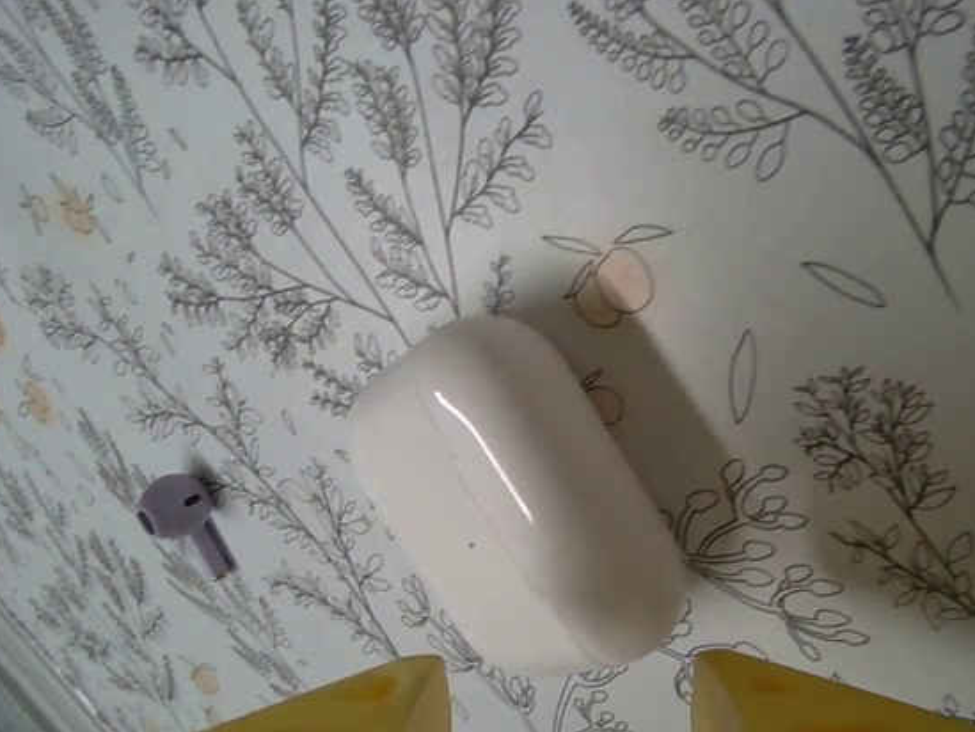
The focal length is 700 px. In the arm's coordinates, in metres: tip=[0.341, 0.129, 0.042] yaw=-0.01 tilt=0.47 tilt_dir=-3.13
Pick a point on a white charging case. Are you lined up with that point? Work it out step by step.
White charging case: at (517, 498)
Spot straight below the gripper: (605, 630)
Offset right in the picture ~ -0.014 m
Offset up in the picture ~ 0.020 m
Picture right, in the arm's axes = (cos(yaw), sin(yaw)) = (cos(-0.01), sin(-0.01)) = (1.000, -0.010)
Picture up, in the arm's axes = (-sin(yaw), cos(yaw)) = (0.010, 1.000)
Move = offset right * picture right + offset up * picture up = -0.014 * (1.000, -0.010) + 0.020 * (0.010, 1.000) = (-0.014, 0.020) m
New position = tip + move = (0.341, 0.129) + (-0.014, 0.020) = (0.327, 0.149) m
Length of the move = sqrt((-0.014)**2 + 0.020**2) = 0.024 m
Lined up (within 0.02 m)? 0.024 >= 0.02, so no
